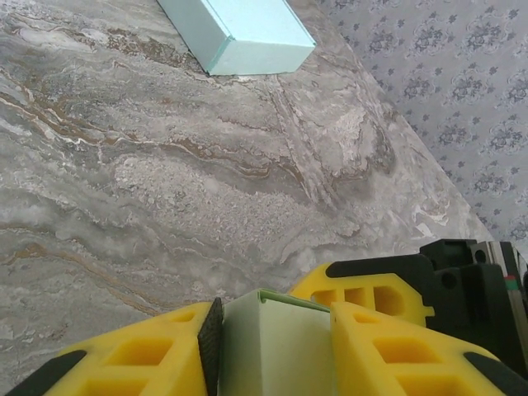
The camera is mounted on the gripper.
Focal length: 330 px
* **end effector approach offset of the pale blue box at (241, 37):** 236 millimetres
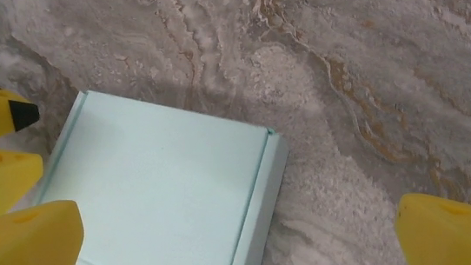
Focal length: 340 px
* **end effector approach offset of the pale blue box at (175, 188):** 82 millimetres
